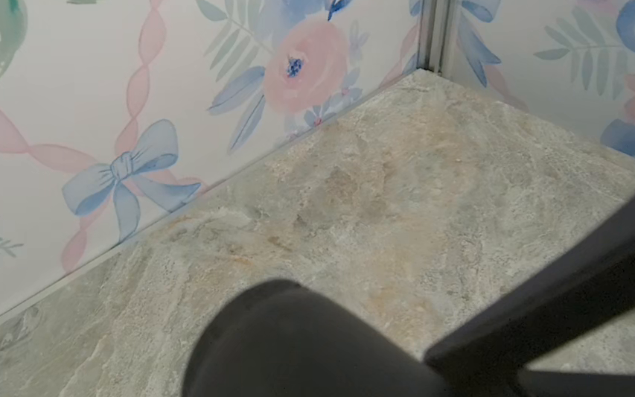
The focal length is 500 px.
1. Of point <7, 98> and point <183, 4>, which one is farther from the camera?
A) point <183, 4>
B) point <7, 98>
A
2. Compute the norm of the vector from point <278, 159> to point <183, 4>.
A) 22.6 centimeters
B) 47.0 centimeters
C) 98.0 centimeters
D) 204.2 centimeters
A
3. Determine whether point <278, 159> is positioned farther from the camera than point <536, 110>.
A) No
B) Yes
A
